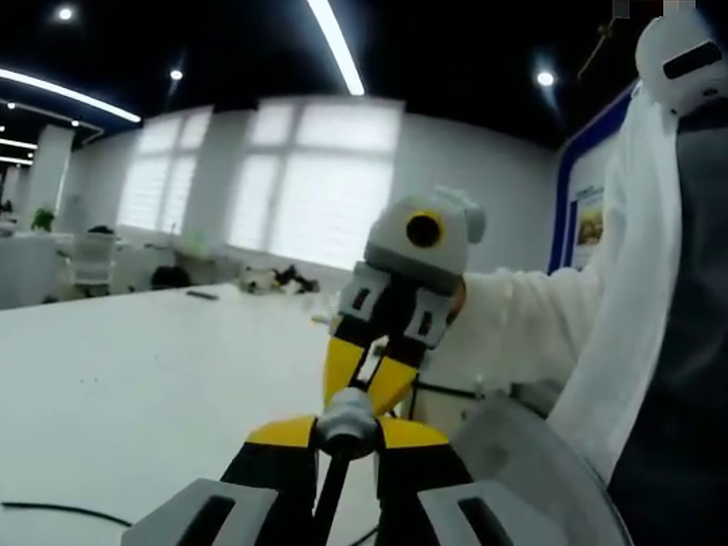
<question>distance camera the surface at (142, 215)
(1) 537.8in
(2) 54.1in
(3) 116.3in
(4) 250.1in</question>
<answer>3</answer>
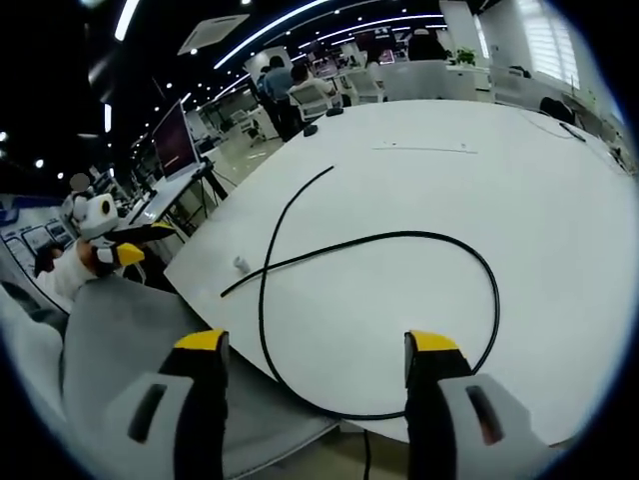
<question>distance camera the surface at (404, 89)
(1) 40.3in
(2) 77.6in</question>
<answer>1</answer>
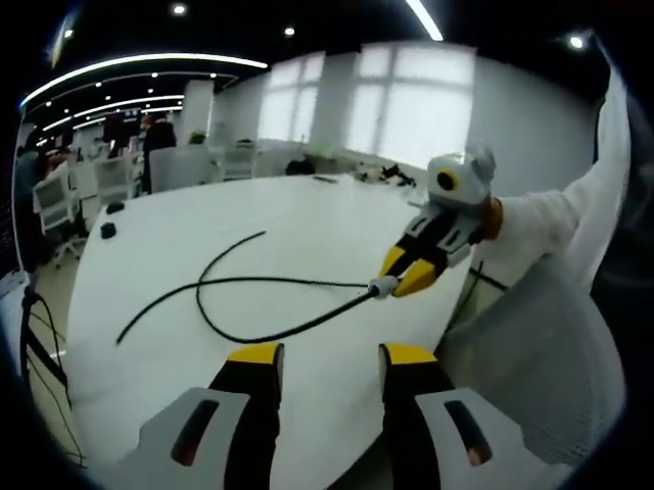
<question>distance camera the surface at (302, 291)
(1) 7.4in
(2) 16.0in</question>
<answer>2</answer>
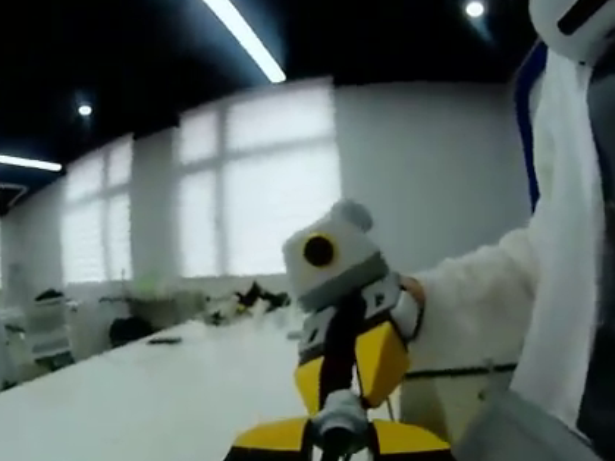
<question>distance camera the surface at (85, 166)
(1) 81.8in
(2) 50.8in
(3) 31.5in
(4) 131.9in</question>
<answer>4</answer>
